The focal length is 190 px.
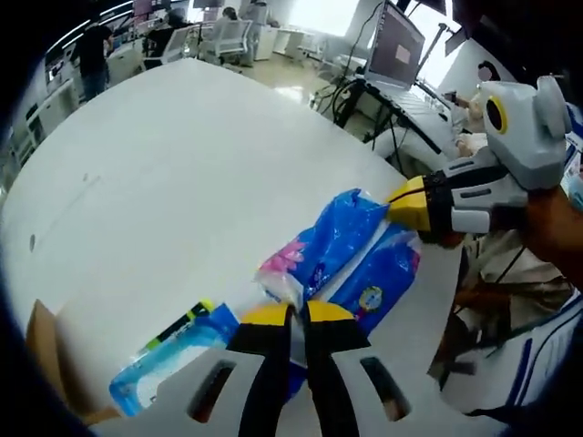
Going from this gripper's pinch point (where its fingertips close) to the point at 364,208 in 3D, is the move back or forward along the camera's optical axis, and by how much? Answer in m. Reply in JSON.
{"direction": "forward", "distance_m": 0.024}

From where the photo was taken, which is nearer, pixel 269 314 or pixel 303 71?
pixel 269 314

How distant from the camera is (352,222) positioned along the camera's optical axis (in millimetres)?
140

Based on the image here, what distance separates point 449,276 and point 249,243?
0.34 meters

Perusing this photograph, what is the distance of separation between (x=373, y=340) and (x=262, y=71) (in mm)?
3441

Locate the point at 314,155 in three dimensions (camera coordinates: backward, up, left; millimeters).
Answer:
(-312, 104, -27)

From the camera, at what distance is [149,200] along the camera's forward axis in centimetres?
19.6

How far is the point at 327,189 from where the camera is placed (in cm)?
27.8

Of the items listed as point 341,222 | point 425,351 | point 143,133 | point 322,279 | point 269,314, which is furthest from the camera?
point 143,133

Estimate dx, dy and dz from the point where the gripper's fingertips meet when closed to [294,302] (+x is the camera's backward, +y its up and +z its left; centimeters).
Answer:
(2.1, 0.1, 0.0)

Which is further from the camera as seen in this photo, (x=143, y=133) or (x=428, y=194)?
(x=143, y=133)

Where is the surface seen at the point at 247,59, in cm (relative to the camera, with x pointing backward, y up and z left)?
(-228.2, 257.3, 84.2)

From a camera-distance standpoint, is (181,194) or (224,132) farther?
(224,132)

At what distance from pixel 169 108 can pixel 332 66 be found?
2026mm

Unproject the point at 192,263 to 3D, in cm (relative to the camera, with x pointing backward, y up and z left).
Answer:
(-17.7, -5.0, 11.2)

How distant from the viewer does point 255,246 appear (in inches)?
8.14

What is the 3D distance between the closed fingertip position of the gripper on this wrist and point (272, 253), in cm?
8.8

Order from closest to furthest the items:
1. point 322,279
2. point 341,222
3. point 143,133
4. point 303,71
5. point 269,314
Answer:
point 269,314, point 322,279, point 341,222, point 143,133, point 303,71

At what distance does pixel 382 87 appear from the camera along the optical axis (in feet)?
1.16

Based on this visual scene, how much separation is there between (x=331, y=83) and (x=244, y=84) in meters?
1.80

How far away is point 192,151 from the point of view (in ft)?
0.83

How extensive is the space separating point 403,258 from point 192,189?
245mm

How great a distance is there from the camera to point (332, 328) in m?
0.08

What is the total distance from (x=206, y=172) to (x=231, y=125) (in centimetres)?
12.5

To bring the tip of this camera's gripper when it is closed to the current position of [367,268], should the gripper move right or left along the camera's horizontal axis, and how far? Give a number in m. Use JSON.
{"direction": "right", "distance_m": 0.051}

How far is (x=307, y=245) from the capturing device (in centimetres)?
12.2

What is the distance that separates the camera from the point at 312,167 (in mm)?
294
